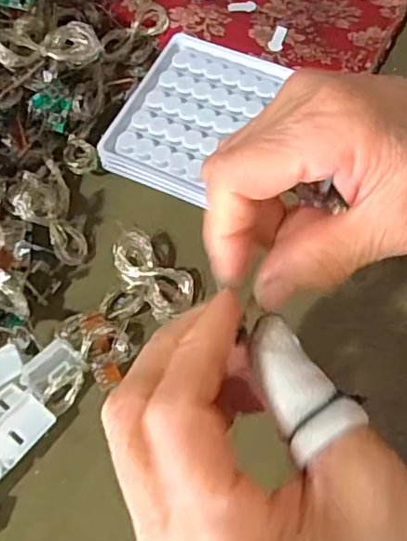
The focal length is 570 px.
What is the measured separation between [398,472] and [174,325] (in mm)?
83

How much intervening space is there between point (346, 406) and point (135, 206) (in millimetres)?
186

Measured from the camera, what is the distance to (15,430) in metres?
0.296

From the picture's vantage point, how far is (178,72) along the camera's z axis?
33.6 centimetres

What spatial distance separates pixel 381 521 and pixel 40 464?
184mm

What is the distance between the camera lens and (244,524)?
0.511 ft

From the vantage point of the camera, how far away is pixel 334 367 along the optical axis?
29.1 cm

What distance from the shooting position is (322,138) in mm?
169

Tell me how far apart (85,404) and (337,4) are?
283 mm

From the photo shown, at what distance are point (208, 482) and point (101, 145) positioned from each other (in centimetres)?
21.6

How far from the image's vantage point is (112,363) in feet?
0.996

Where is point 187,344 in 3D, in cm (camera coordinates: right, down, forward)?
(-0.4, 2.0, 18.2)

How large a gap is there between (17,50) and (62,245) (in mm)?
107

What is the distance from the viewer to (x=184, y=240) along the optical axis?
32.3cm

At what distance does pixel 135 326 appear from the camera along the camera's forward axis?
12.36 inches

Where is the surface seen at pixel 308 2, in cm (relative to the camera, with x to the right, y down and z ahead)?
(7.1, -18.1, 35.1)

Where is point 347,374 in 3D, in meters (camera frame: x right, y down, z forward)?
(0.071, 0.047, 0.290)

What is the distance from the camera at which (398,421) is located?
11.01 inches
